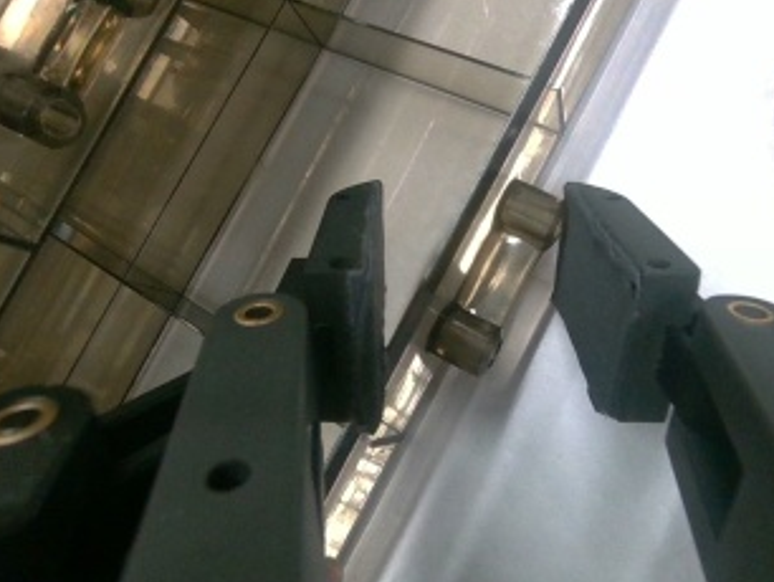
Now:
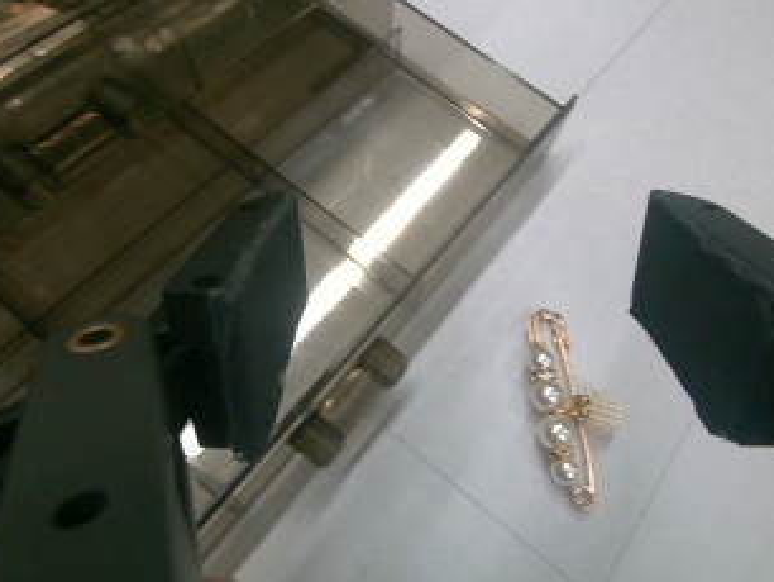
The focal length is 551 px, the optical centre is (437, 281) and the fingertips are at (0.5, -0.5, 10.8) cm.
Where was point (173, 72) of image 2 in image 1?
out of view
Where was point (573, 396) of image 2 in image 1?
out of view
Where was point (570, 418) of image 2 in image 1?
out of view
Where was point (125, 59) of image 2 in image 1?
out of view
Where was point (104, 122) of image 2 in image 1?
[99, 5]
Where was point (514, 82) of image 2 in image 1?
out of view
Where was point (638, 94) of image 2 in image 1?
out of view
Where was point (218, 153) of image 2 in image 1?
[249, 14]
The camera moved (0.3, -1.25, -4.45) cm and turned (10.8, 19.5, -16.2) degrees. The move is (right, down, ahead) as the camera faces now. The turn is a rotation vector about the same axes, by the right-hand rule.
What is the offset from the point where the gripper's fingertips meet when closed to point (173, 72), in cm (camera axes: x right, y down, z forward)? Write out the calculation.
Match in image 1: out of view, so can't triangulate
Depth by eye ≈ 13.5 cm
Right of the camera = (x - centre x) · depth / focal length = (173 - 437) · 13.5 / 551 = -6.5 cm
Down from the camera = (y - centre y) · depth / focal length = (72 - 281) · 13.5 / 551 = -5.1 cm
Offset = (right, down, depth) - fingertips = (-6.5, -5.1, 13.5) - (0.5, -0.5, 10.8) = (-7.0, -4.6, 2.7) cm
If I closed now, would that point be between the fingertips? no
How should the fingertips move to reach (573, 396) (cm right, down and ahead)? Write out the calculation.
Match in image 1: out of view, so can't triangulate
Depth by eye ≈ 15.5 cm
Right of the camera = (x - centre x) · depth / focal length = (573 - 437) · 15.5 / 551 = 3.8 cm
Down from the camera = (y - centre y) · depth / focal length = (396 - 281) · 15.5 / 551 = 3.2 cm
Offset = (right, down, depth) - fingertips = (3.8, 3.2, 15.5) - (0.5, -0.5, 10.8) = (3.3, 3.7, 4.7) cm
If I closed now, would that point be between the fingertips? no
